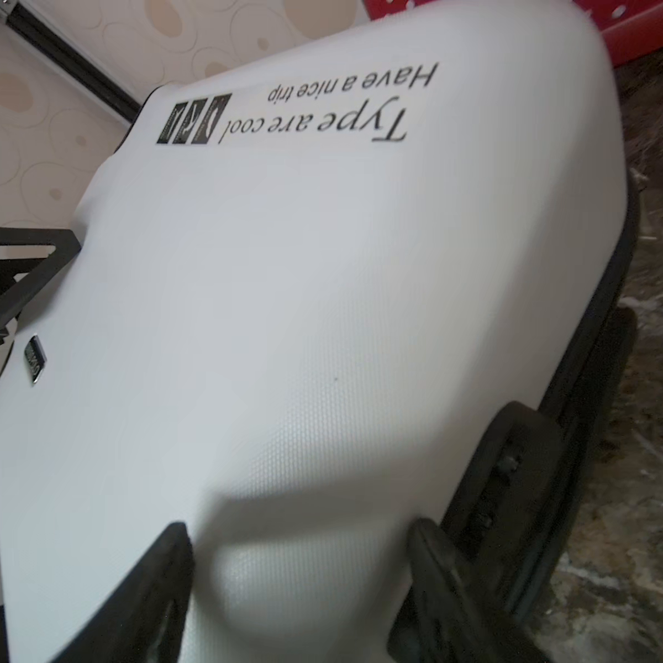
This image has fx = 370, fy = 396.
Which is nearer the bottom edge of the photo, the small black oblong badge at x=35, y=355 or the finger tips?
The finger tips are closer to the bottom edge than the small black oblong badge at x=35, y=355.
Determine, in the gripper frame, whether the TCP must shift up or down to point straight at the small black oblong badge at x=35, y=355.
You'd move down.
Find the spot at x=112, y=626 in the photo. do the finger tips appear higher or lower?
In the photo, the finger tips appear higher than the spot at x=112, y=626.
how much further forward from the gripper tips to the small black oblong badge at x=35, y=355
That'd be 16.0 centimetres.
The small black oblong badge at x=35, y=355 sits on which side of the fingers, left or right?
Left.
